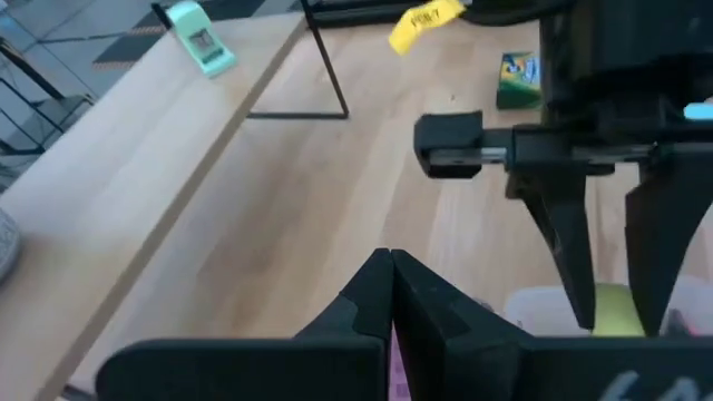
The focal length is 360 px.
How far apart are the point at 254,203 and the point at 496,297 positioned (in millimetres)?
285

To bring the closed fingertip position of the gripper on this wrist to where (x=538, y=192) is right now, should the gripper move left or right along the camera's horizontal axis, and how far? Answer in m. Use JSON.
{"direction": "right", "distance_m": 0.077}

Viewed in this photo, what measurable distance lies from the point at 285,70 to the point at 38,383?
523mm

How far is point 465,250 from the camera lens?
0.328 metres

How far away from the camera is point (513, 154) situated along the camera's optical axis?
0.572 ft

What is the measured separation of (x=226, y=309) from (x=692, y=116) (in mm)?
365

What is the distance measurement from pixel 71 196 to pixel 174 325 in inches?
6.07

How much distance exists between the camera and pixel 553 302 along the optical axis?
257 millimetres

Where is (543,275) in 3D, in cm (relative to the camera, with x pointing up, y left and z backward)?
(-5.9, -15.2, -29.7)

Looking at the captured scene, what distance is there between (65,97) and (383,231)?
9.374ft

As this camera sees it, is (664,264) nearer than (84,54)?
Yes

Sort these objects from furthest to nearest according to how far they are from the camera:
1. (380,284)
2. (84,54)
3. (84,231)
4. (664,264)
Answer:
1. (84,54)
2. (84,231)
3. (664,264)
4. (380,284)

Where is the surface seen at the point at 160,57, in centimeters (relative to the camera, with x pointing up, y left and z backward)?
(16.1, 21.8, -39.3)

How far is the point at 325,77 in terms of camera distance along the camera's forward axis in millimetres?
556

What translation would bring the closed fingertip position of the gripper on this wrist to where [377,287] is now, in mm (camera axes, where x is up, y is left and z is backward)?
(1, 6, 31)

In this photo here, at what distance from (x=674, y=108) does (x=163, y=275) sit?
1.464ft

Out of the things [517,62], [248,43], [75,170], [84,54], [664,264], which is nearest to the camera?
[664,264]

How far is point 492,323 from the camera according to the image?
63 millimetres

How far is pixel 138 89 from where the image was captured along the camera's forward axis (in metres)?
0.361

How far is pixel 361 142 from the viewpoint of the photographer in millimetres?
449

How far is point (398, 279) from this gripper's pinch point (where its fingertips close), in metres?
0.023

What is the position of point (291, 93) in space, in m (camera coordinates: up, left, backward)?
(0.171, 0.104, -0.555)

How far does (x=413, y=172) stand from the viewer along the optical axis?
39.8 cm

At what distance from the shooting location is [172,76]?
36.0cm

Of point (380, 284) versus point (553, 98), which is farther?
point (553, 98)

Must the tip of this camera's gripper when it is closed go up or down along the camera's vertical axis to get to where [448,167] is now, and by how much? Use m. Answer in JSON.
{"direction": "up", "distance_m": 0.040}

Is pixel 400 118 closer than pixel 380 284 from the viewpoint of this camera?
No
